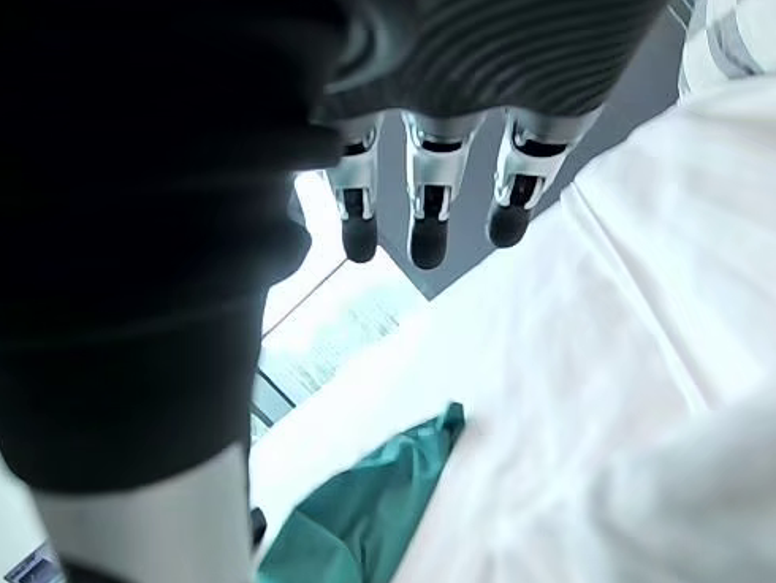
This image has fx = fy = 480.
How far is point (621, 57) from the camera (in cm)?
8.6
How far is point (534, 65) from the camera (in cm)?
8.5
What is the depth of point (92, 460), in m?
0.062
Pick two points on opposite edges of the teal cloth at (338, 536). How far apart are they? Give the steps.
Real size ≈ 10.5 cm
Edge pixels: (289, 516), (399, 562)
Size in pixels = sqrt((399 - 289)^2 + (562 - 516)^2) = 119 px
